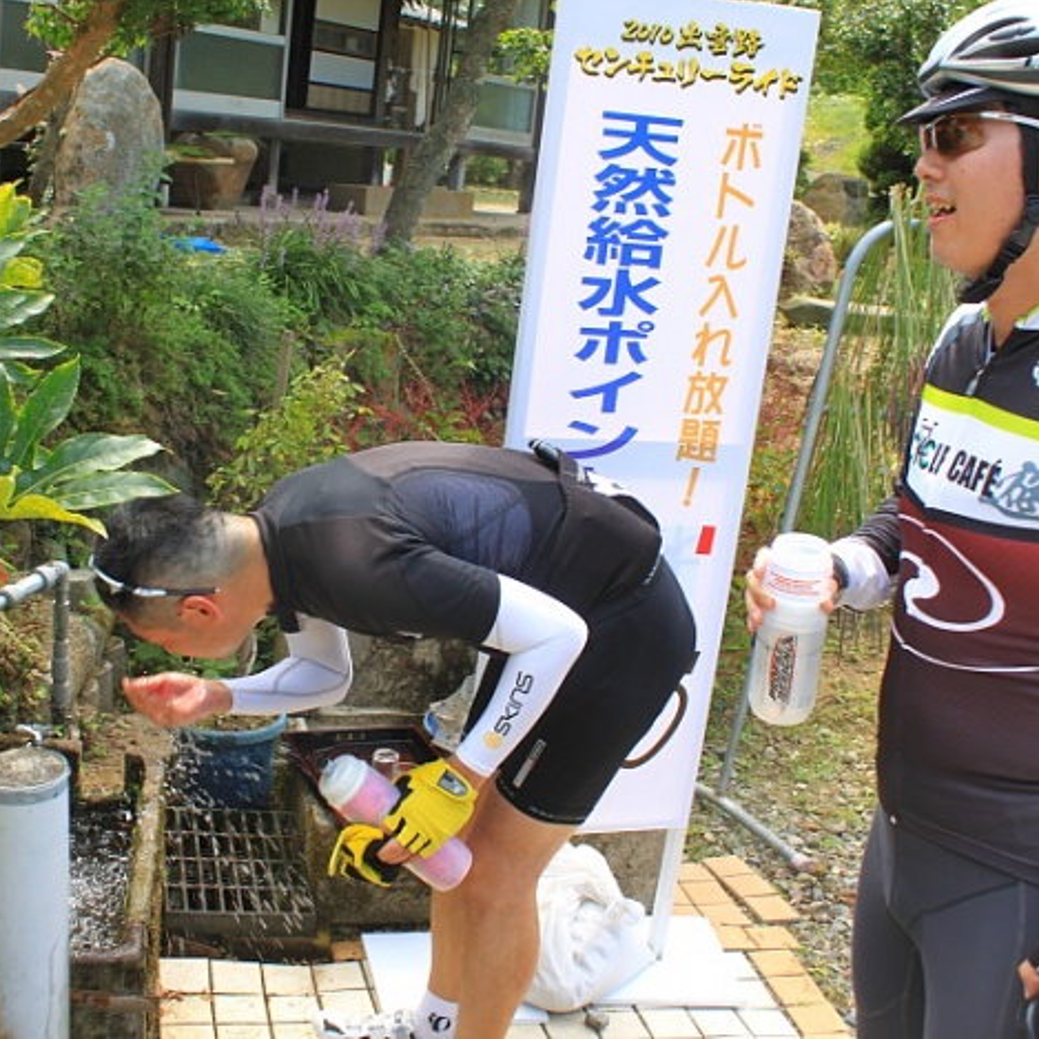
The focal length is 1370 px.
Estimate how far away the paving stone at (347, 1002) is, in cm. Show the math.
Edge pixels: (321, 1003), (373, 1002)
True span ≈ 14.5 cm
Apparent span = √((373 - 321)² + (1003 - 1002)²) = 52 px
Depth = focal length · true span / apparent span = 1370 · 14.5 / 52 = 382.0 cm
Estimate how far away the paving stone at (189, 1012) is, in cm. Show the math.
Edge pixels: (160, 1011), (212, 1009)
True span ≈ 13.9 cm
Apparent span = √((212 - 160)² + (1011 - 1009)²) = 52 px
Depth = focal length · true span / apparent span = 1370 · 13.9 / 52 = 366.2 cm
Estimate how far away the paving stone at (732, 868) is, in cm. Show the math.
Edge pixels: (704, 860), (754, 872)
True span ≈ 18.5 cm
Apparent span = √((754 - 704)² + (872 - 860)²) = 51 px
Depth = focal length · true span / apparent span = 1370 · 18.5 / 51 = 497.0 cm
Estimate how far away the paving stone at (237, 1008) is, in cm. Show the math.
Edge pixels: (214, 1010), (266, 1010)
True span ≈ 14.3 cm
Apparent span = 266 - 214 = 52 px
Depth = focal length · true span / apparent span = 1370 · 14.3 / 52 = 376.8 cm
